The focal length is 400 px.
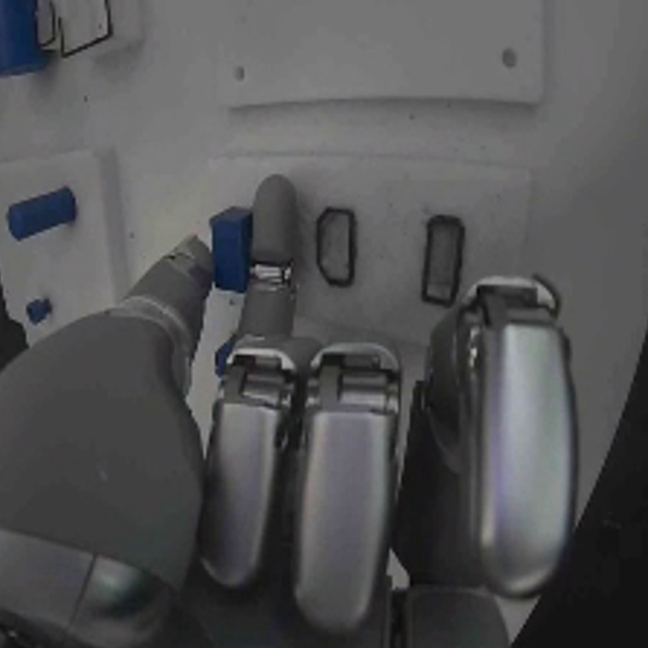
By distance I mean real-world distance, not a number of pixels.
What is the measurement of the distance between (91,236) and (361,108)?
150 mm

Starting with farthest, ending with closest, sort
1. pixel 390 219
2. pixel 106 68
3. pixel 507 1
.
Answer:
1. pixel 106 68
2. pixel 390 219
3. pixel 507 1

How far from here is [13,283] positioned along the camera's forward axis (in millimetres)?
238

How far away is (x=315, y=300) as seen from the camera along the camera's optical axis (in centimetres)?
15.7

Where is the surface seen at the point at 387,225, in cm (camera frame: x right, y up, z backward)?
(2.2, 2.6, -13.5)

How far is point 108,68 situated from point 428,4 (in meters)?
0.15

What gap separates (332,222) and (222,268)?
0.04 metres

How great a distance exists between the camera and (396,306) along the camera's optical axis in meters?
0.14

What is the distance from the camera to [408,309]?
0.14 m

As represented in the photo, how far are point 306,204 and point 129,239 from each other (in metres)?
0.11

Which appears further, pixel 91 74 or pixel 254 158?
pixel 91 74

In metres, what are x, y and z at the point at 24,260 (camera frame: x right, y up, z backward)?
(-0.204, 0.035, -0.221)

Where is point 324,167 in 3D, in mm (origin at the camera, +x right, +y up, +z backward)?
(1, 43, -136)

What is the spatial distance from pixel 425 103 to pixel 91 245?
174 mm

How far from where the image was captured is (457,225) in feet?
0.41

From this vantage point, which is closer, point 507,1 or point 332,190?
point 507,1

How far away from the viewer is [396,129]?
0.13m

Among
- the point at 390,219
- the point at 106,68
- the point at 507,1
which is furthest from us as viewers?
the point at 106,68

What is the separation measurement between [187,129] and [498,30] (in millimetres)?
125

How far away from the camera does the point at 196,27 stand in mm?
140

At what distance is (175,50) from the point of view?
5.78 inches

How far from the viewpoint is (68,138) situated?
0.19 m
